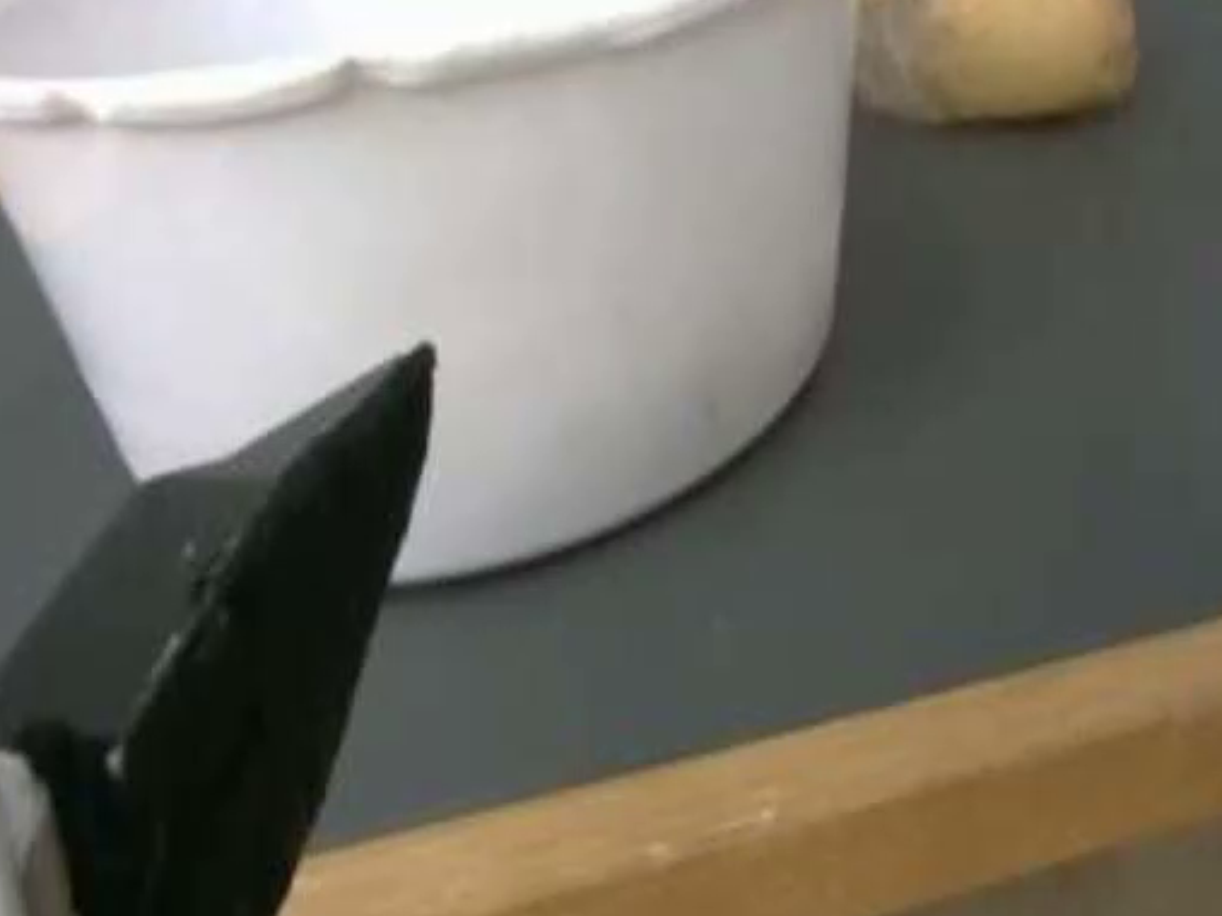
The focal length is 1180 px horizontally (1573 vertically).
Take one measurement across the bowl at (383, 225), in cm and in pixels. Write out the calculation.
Physical span ~ 18.2 cm
Edge pixels: (56, 315), (851, 98)
Span in the image = sqrt((851 - 56)**2 + (315 - 98)**2) = 824 px
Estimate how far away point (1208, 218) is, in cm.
36.7
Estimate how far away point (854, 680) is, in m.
0.233
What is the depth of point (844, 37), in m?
0.283
